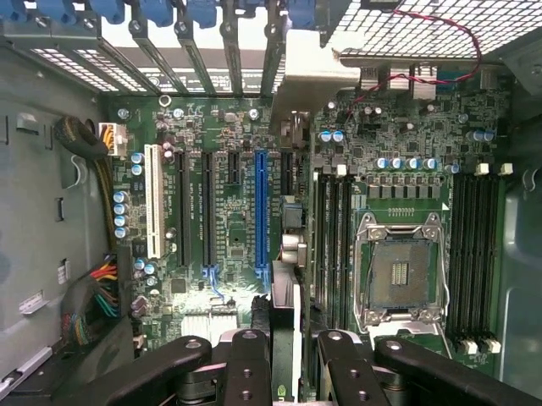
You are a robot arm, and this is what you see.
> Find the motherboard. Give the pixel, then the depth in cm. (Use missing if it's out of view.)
(212, 143), 26.3 cm
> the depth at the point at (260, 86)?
23.5 cm from the camera.
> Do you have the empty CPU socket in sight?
Yes.
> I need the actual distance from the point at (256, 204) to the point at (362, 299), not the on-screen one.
About 11.9 cm apart.
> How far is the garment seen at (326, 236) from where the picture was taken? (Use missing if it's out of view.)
missing
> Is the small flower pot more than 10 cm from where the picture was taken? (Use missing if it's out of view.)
missing
